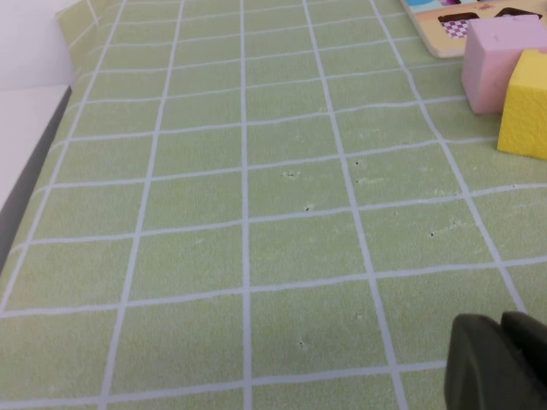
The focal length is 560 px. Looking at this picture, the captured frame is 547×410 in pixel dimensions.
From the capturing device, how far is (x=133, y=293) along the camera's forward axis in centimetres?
21.5

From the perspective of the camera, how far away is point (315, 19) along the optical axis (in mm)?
401

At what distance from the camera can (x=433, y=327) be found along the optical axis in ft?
0.621

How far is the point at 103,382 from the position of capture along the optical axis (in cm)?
18.6

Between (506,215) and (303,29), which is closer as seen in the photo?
(506,215)

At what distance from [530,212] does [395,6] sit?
0.227 metres

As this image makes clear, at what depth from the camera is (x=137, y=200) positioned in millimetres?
261

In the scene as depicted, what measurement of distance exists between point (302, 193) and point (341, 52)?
14.3cm

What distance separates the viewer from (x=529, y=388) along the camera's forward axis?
0.084 m

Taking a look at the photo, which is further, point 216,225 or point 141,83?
point 141,83

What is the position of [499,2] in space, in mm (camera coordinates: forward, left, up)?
(374, -149, 134)

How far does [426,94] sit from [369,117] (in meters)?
0.037

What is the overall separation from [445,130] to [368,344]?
13.5 cm

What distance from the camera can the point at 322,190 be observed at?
25.3 cm

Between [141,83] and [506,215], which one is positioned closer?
[506,215]

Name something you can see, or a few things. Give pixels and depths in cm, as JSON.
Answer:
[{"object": "pink cube", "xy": [503, 58], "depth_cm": 26.4}, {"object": "yellow cube", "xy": [540, 105], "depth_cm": 23.7}]

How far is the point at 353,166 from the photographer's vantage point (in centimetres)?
26.4

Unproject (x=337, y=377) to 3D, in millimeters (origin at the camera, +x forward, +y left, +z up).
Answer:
(178, -20, -55)
